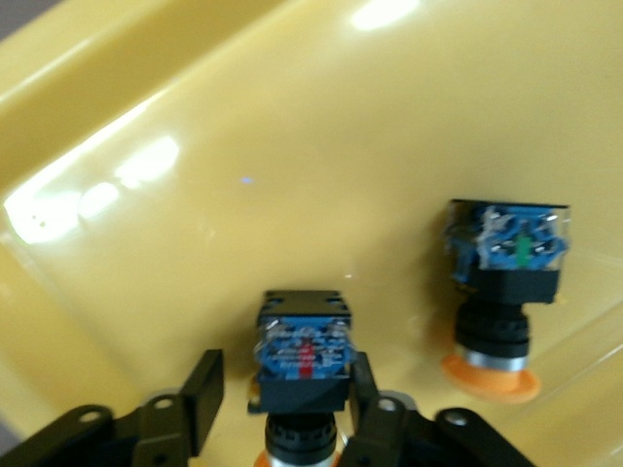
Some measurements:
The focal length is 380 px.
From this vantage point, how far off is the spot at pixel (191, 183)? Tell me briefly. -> That's 0.149 m.
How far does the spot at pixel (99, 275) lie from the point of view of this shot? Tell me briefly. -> The spot at pixel (99, 275) sits about 0.151 m away.
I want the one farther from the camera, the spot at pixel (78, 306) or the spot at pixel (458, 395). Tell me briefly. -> The spot at pixel (458, 395), I'd say.
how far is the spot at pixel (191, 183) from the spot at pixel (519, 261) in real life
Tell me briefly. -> The distance is about 0.130 m.
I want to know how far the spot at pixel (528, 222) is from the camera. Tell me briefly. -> The spot at pixel (528, 222) sits about 0.141 m away.
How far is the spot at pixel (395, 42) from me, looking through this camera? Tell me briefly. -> 0.150 m, roughly.
